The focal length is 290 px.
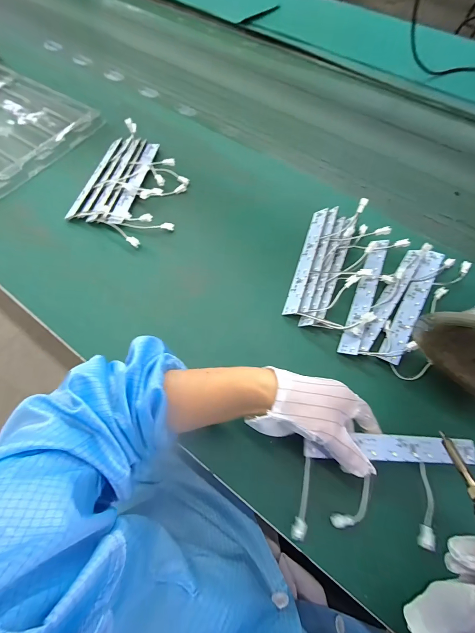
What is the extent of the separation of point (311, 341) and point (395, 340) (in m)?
0.105

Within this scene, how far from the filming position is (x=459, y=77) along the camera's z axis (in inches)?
25.78

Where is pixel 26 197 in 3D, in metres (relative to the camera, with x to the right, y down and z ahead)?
(-0.356, -0.199, 0.489)

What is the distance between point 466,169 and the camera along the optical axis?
0.528 meters

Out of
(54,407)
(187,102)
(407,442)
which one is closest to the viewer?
(54,407)

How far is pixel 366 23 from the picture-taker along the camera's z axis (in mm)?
776

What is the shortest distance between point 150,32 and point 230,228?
69.8 cm

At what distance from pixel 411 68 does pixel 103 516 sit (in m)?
1.023

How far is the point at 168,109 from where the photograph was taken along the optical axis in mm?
598

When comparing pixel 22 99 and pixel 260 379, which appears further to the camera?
pixel 22 99

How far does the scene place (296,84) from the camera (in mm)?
706

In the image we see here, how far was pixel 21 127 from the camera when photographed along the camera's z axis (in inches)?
21.76

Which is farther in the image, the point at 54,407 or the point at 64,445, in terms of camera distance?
the point at 54,407

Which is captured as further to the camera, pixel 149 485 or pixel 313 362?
pixel 149 485

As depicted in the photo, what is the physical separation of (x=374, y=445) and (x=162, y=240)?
1.290 feet

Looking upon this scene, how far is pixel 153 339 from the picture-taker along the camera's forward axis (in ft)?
1.001

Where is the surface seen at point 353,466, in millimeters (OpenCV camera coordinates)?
(109, 142, 270)

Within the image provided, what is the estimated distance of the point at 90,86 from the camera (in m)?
0.618

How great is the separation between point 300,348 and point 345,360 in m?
0.059

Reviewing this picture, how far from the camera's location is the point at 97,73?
0.658m

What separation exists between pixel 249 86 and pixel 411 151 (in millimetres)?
418

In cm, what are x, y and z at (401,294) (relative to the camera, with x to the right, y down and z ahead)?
(22.4, -3.0, 39.4)

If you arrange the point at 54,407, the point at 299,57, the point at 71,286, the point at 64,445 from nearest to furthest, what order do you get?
1. the point at 64,445
2. the point at 54,407
3. the point at 71,286
4. the point at 299,57
